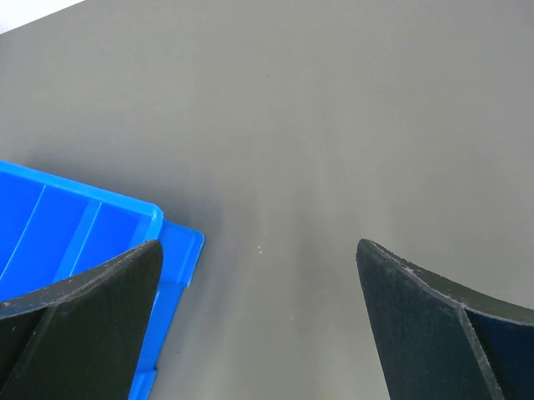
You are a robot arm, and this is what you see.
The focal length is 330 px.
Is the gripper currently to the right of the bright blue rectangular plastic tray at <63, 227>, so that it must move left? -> yep
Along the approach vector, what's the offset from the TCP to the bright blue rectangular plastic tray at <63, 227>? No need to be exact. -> about 0.15 metres
